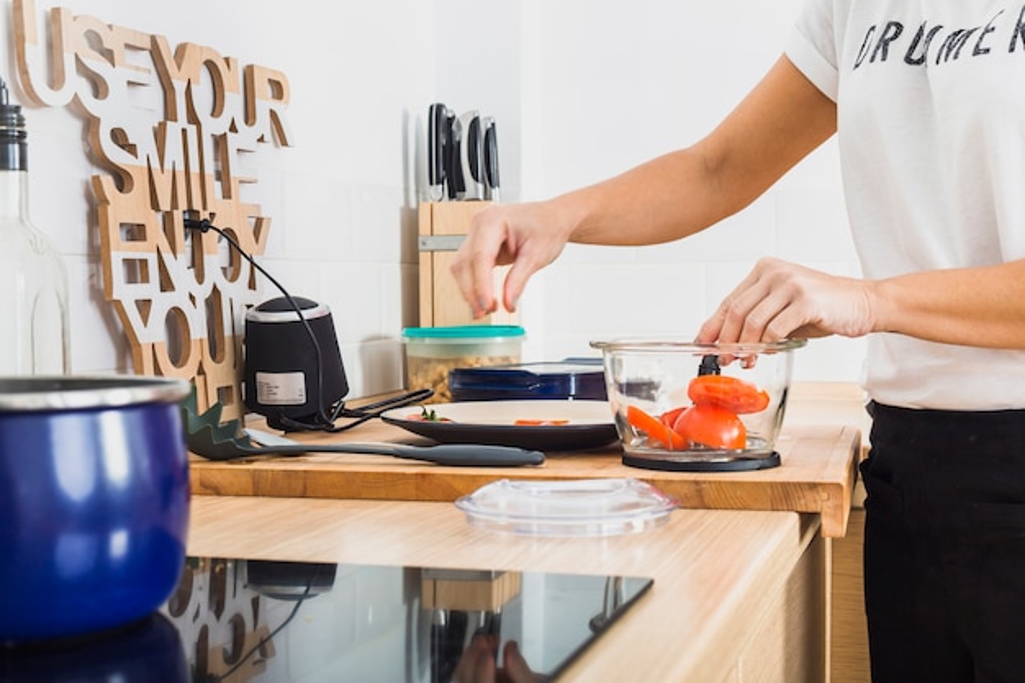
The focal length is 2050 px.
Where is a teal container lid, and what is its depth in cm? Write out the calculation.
Position in the image: (465, 331)
Endpoints: (403, 333), (524, 331)
Size in pixels = √((524 - 403)² + (333 - 331)²) = 121 px
Real size ≈ 12.1 cm
Distance = focal length · real size / size in pixels = 2050 · 12.1 / 121 = 205.0 cm
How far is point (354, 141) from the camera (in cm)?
209.7
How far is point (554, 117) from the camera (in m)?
2.505
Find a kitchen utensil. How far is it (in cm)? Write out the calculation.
Position in the image: (246, 447)
Endpoints: (187, 434), (544, 461)
Size in pixels = √((544 - 187)² + (461 - 434)²) = 358 px
Real size ≈ 26.4 cm
Distance = focal length · real size / size in pixels = 2050 · 26.4 / 358 = 151.2 cm
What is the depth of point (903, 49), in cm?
160.5
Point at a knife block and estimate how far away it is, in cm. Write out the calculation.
Position in the image: (439, 264)
Endpoints: (439, 202), (456, 325)
Size in pixels = √((456 - 439)² + (325 - 202)²) = 124 px
Real size ≈ 13.2 cm
Distance = focal length · real size / size in pixels = 2050 · 13.2 / 124 = 218.2 cm
